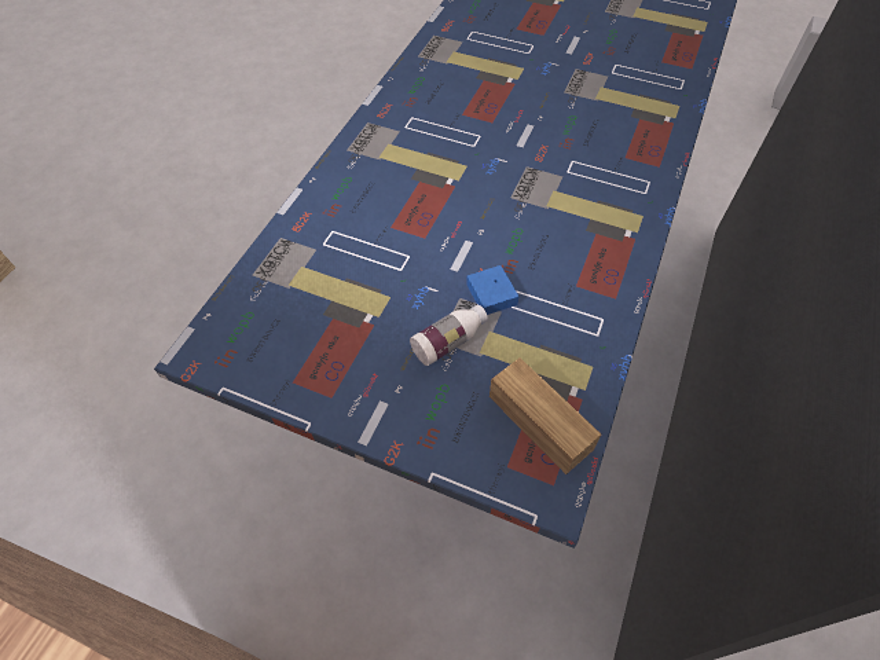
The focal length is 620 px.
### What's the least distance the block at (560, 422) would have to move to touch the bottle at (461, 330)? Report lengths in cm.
8.5 centimetres

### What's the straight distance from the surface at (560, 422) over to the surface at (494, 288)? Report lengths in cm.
26.6 centimetres

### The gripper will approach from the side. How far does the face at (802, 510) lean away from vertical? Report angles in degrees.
0°

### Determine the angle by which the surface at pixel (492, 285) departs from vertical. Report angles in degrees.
90°

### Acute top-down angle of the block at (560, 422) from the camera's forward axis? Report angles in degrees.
39°

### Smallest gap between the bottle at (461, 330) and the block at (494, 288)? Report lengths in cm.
1.0 centimetres

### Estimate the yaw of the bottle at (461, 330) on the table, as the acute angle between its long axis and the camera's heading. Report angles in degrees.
54°

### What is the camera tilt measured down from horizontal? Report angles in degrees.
56°

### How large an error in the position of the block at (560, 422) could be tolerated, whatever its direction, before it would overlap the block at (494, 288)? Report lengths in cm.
12.0 centimetres

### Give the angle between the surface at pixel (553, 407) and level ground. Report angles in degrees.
0°

